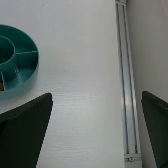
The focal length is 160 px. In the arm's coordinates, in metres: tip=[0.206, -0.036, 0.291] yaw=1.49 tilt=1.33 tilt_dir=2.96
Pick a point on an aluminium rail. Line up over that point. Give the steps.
Aluminium rail: at (125, 78)
Going straight down, the gripper lands at: (59, 126)
Gap right in the image ≈ 0.205 m
Gap up in the image ≈ 0.168 m
Image right, in the arm's axes = (cos(yaw), sin(yaw)) = (cos(1.49), sin(1.49)) = (0.081, 0.997)
Image up, in the arm's axes = (-sin(yaw), cos(yaw)) = (-0.997, 0.081)
Move = gap right · image right + gap up · image up = 0.205 · (0.081, 0.997) + 0.168 · (-0.997, 0.081) = (-0.151, 0.218) m
Goal = tip + move = (0.206, -0.036) + (-0.151, 0.218) = (0.055, 0.182) m
Length of the move = √((-0.151)² + 0.218²) = 0.265 m
Lined up already (within 0.02 m)? 0.265 ≥ 0.02, so no
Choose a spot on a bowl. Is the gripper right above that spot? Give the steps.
Bowl: at (31, 78)
Going straight down, the gripper lands at: (59, 126)
Gap right in the image ≈ -0.076 m
Gap up in the image ≈ 0.080 m
Image right, in the arm's axes = (cos(yaw), sin(yaw)) = (cos(1.49), sin(1.49)) = (0.081, 0.997)
Image up, in the arm's axes = (-sin(yaw), cos(yaw)) = (-0.997, 0.081)
Move = gap right · image right + gap up · image up = -0.076 · (0.081, 0.997) + 0.080 · (-0.997, 0.081) = (-0.086, -0.069) m
Goal = tip + move = (0.206, -0.036) + (-0.086, -0.069) = (0.120, -0.105) m
Length of the move = √((-0.086)² + (-0.069)²) = 0.110 m
Lined up (within 0.02 m)? 0.110 ≥ 0.02, so no
